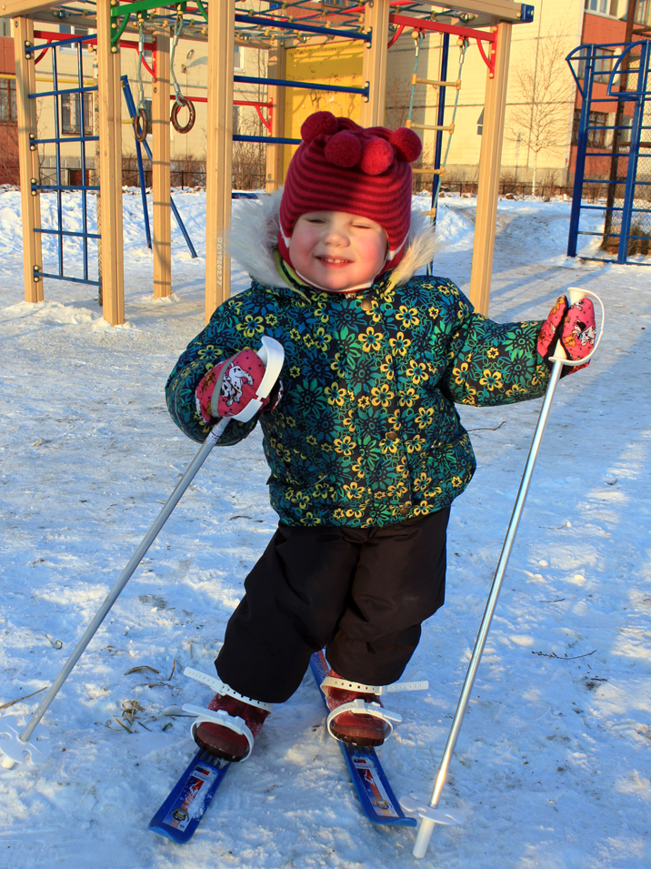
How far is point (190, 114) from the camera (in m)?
7.023
